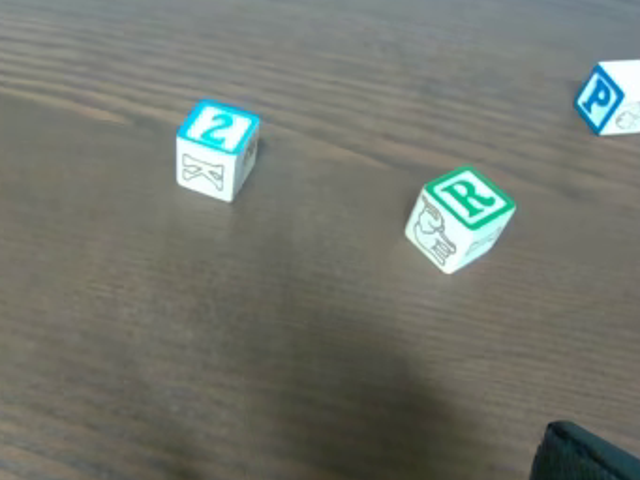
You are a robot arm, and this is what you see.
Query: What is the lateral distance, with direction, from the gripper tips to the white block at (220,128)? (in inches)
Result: 0.5 inches to the left
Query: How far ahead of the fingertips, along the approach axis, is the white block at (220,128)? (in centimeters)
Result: 18.9 centimeters
